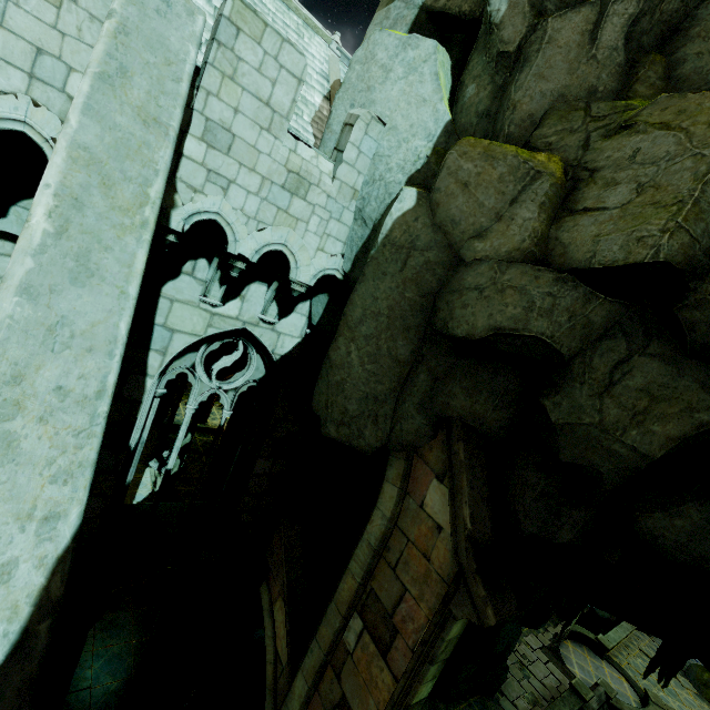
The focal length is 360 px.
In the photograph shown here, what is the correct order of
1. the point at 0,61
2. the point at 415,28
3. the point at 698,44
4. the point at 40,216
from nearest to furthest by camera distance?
1. the point at 40,216
2. the point at 0,61
3. the point at 698,44
4. the point at 415,28

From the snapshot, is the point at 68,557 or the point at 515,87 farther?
the point at 515,87

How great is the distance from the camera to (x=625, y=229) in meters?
4.34

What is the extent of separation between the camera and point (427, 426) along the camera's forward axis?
21.0 feet

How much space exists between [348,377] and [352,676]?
560 cm

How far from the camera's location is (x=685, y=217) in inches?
154

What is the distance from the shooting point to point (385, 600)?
21.3 feet

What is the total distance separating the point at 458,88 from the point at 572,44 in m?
1.96

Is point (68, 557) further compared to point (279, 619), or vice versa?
point (279, 619)

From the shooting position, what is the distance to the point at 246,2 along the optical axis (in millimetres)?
5023

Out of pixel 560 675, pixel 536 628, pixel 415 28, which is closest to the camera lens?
pixel 415 28

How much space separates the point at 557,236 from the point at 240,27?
5487mm

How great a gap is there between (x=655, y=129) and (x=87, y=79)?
262 inches

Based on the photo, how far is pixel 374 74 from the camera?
22.1 ft

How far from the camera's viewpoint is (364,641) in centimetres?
664

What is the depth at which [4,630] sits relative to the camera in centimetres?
228

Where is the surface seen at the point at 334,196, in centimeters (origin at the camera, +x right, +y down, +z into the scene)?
(-39, -297, 668)

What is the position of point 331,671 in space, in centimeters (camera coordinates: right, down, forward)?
(-48, 634, 710)

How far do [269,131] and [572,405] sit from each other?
6.22 m

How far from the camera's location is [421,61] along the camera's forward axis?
21.6 ft

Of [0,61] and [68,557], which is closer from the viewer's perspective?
[68,557]

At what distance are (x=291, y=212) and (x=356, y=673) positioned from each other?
858 cm

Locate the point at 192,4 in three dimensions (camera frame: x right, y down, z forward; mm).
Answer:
(-2060, -4437, 4500)
